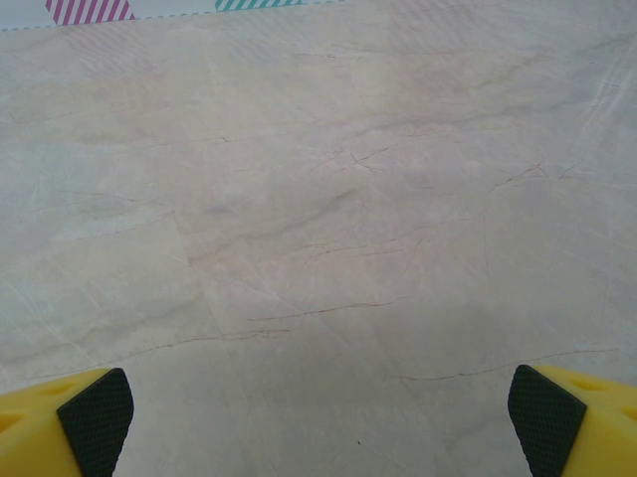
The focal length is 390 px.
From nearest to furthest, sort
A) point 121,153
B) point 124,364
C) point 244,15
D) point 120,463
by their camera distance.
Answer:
point 120,463
point 124,364
point 121,153
point 244,15

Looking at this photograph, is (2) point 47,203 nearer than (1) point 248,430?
No

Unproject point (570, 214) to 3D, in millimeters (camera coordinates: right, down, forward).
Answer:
(128, -13, 193)

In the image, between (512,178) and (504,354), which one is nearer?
(504,354)

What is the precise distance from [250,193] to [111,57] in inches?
8.78

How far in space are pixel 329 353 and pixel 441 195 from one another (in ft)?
0.342

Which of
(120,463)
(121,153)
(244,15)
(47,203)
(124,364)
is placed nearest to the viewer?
(120,463)

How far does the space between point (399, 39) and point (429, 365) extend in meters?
0.263

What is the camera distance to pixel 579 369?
5.84 inches

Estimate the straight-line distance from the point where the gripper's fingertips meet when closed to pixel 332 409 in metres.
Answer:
0.062

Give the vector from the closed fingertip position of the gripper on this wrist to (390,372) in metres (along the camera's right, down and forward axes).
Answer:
(0.029, 0.017, 0.061)

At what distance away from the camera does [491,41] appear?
298mm

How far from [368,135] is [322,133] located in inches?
1.13

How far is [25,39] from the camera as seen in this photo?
14.68 inches

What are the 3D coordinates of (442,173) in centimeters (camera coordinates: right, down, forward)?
(7.2, -3.7, 21.7)

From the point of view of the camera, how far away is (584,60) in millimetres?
272

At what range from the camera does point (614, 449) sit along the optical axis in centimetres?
6.2

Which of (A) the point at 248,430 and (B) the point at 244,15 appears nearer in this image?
(A) the point at 248,430

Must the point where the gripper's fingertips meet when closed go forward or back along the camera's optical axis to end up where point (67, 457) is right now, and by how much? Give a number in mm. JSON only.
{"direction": "back", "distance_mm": 21}

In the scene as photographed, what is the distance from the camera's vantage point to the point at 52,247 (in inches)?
8.24

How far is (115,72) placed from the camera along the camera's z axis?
1.046 ft

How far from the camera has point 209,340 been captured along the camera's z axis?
0.555ft

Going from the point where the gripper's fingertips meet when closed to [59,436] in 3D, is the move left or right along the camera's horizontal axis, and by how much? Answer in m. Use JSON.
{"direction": "left", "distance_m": 0.047}

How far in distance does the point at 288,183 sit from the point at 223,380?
0.112 m

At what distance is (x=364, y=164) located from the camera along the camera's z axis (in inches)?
8.95

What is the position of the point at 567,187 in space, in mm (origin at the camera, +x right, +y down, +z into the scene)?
(133, -28, 203)

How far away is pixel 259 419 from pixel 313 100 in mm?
205
